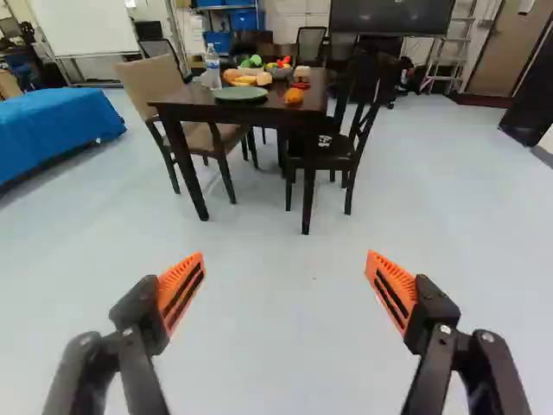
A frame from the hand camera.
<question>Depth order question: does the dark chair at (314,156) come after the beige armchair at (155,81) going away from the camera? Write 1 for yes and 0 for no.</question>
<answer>0</answer>
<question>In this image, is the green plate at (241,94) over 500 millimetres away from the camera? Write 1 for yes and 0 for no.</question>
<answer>1</answer>
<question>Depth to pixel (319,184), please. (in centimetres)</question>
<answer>It's about 165.6 centimetres away.</answer>
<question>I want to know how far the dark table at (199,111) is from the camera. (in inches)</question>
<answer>It's roughly 34.1 inches from the lens.</answer>
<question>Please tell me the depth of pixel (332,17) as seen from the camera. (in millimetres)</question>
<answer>Approximately 2859 millimetres.</answer>
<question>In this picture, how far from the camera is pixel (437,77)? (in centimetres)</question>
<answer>Approximately 373.8 centimetres.</answer>
